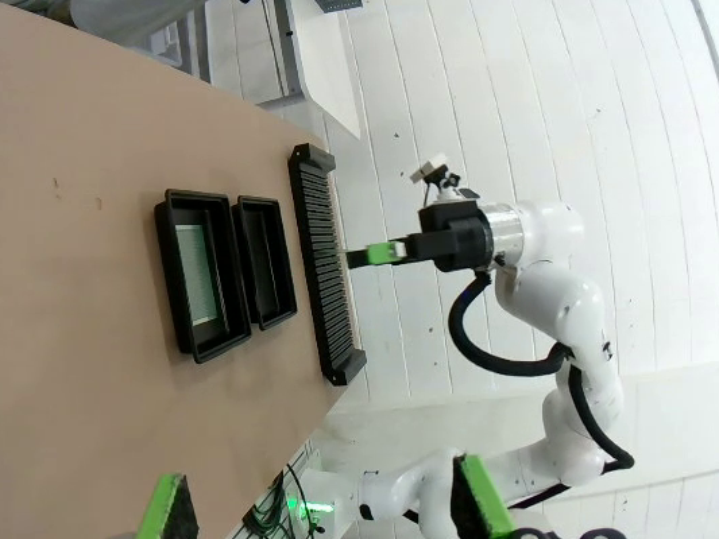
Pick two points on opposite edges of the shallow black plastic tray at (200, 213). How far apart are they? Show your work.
Actual size ≈ 19.1 cm
Opposite edges: (188, 192), (217, 355)
Apparent size = √((217 - 188)² + (355 - 192)²) = 166 px
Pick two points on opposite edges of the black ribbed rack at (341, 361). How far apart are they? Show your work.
Actual size ≈ 47.4 cm
Opposite edges: (308, 145), (346, 384)
Apparent size = √((346 - 308)² + (384 - 145)²) = 242 px
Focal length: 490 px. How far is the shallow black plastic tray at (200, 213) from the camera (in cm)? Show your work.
Depth = focal length × actual size / apparent size = 490 × 19.1 / 166 = 56.4 cm
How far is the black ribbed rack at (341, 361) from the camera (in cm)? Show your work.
Depth = focal length × actual size / apparent size = 490 × 47.4 / 242 = 96.0 cm
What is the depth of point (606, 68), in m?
1.706
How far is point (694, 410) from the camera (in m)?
1.738
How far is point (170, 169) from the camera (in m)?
0.531
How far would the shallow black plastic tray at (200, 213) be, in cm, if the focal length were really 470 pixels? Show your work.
Depth = focal length × actual size / apparent size = 470 × 19.1 / 166 = 54.1 cm
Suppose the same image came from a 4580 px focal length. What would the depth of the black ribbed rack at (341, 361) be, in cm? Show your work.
Depth = focal length × actual size / apparent size = 4580 × 47.4 / 242 = 897.1 cm
